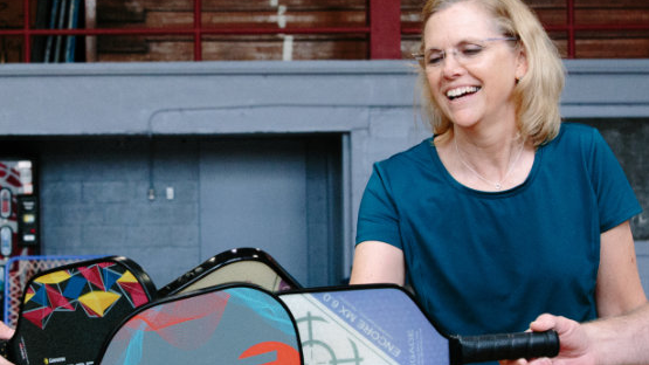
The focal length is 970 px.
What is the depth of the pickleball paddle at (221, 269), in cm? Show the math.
Edges: (157, 292), (301, 285)
True size ~ 22.7 cm
Size in the image = sqrt((301 - 157)**2 + (292 - 285)**2) = 144 px
Distance from the camera = focal length * true size / size in the image = 970 * 22.7 / 144 = 152.9 cm
